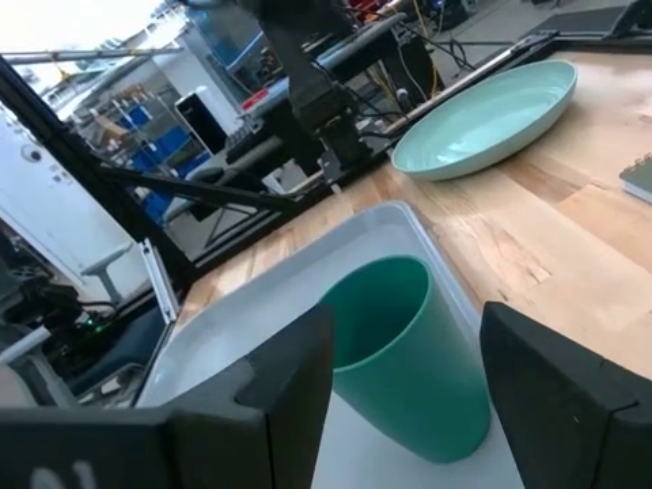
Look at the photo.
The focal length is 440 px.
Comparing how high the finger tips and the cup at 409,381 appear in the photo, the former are higher.
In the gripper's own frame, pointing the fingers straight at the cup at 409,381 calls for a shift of 0.009m right and 0.078m down.
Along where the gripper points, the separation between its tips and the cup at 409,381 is 0.077m.
